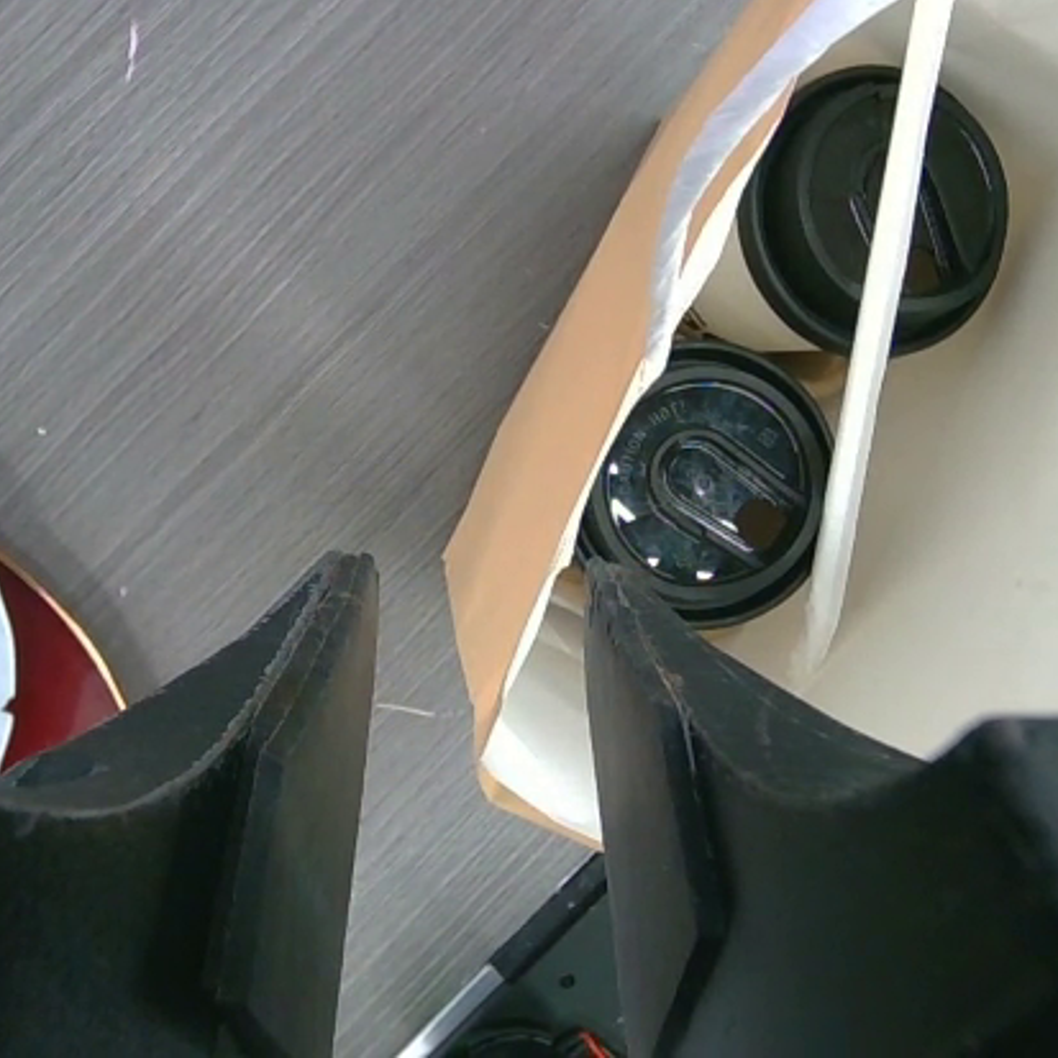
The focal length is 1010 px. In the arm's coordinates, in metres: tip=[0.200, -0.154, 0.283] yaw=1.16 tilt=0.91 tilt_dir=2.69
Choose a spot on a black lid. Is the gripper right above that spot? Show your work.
Black lid: at (705, 500)
Where the gripper would land: (446, 512)
Gap right in the image ≈ 0.076 m
Gap up in the image ≈ 0.007 m
Image right, in the arm's axes = (cos(yaw), sin(yaw)) = (cos(1.16), sin(1.16)) = (0.399, 0.917)
Image up, in the arm's axes = (-sin(yaw), cos(yaw)) = (-0.917, 0.399)
Move = gap right × image right + gap up × image up = 0.076 × (0.399, 0.917) + 0.007 × (-0.917, 0.399) = (0.024, 0.072) m
Goal = tip + move = (0.200, -0.154) + (0.024, 0.072) = (0.224, -0.082) m
Length of the move = √(0.024² + 0.072²) = 0.076 m
Lined up (within 0.02 m)? 0.076 ≥ 0.02, so no
